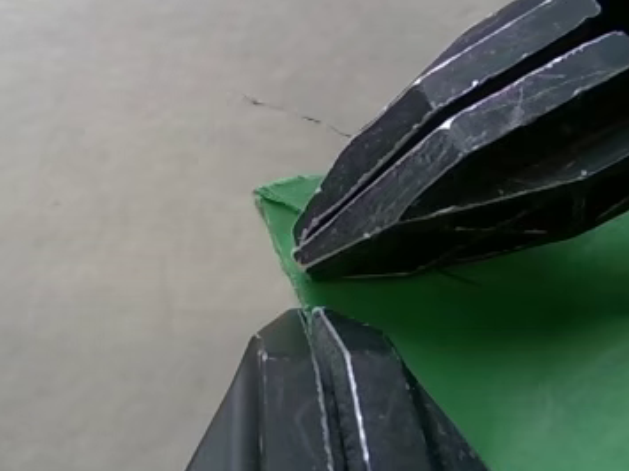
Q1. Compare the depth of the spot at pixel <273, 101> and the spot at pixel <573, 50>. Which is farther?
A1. The more distant is the spot at pixel <273, 101>.

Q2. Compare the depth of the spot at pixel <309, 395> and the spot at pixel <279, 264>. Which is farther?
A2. The more distant is the spot at pixel <279, 264>.

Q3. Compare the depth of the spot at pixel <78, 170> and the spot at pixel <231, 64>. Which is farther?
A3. The more distant is the spot at pixel <231, 64>.

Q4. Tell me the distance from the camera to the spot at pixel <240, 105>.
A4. It's roughly 12.7 cm from the lens.

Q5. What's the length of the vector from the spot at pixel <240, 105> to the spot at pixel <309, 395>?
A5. About 6.9 cm apart.

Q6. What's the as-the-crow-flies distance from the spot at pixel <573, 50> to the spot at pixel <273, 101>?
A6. About 5.4 cm, straight-line.

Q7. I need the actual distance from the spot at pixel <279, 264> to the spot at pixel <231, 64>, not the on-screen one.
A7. Approximately 4.4 cm.

